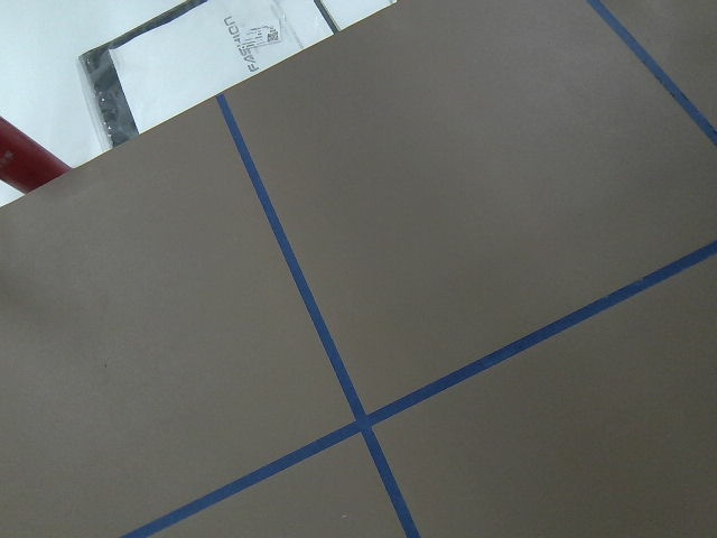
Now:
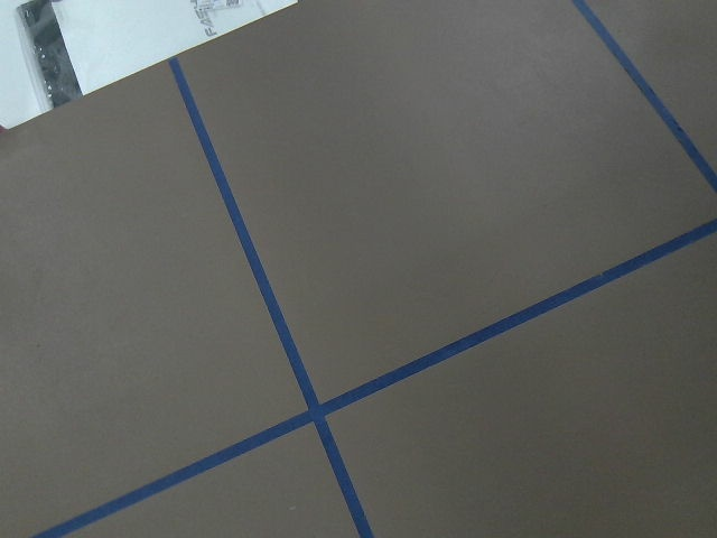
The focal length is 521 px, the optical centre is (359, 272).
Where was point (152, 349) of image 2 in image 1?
[209, 365]
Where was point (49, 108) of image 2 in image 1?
[110, 147]
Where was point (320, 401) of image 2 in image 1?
[367, 412]
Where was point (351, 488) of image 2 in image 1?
[399, 495]
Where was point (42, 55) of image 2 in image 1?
[101, 98]
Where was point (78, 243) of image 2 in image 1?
[140, 269]
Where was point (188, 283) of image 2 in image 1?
[240, 302]
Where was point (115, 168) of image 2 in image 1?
[171, 199]
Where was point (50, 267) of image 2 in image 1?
[115, 292]
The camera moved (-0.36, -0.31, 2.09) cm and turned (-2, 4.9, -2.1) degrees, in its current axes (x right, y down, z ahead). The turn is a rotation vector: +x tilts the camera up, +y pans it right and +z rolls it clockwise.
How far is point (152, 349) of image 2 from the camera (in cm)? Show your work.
In image 1: (209, 365)
Lens distortion: small
Corrected for the turn = (209, 365) rotated by (2, -4.9, 2.1) degrees = (157, 342)
Disparity in y = 342 - 349 = -7 px, too small to triangulate
Estimated depth: about 46.2 cm
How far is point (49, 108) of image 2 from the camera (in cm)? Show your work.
In image 1: (110, 147)
Lens distortion: small
Corrected for the turn = (110, 147) rotated by (2, -4.9, 2.1) degrees = (55, 111)
Disparity in x = 55 - 49 = 6 px, too small to triangulate
Estimated depth: about 66.4 cm
